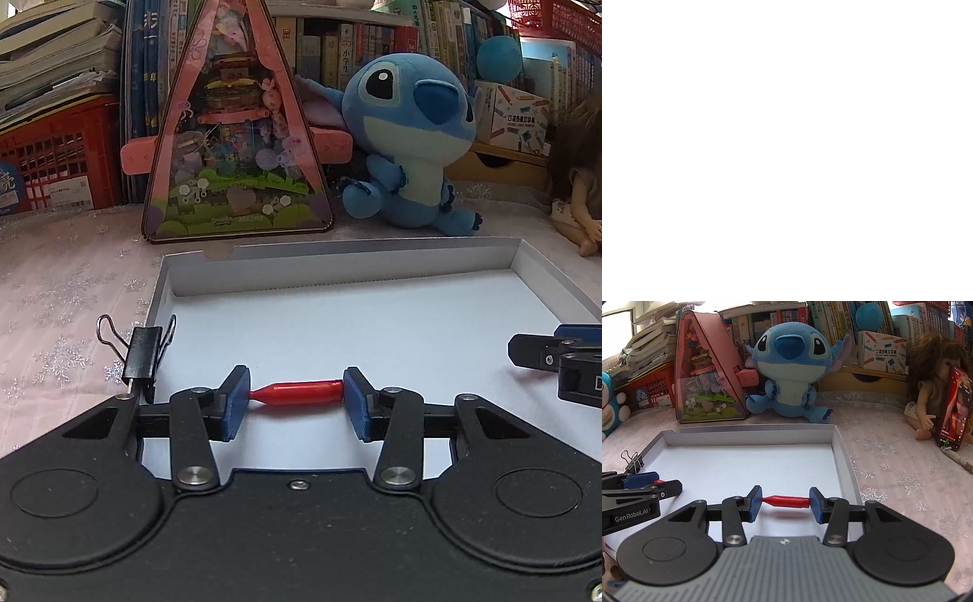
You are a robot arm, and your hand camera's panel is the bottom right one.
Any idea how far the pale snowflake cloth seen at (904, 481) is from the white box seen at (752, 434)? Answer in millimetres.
220
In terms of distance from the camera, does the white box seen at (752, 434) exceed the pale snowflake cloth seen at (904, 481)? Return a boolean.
true
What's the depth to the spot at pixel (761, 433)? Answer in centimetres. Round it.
25
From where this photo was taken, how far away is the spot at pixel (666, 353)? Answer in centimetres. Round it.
32
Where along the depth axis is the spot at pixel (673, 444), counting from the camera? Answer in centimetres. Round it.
26
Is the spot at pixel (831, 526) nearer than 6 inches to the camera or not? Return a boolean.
true
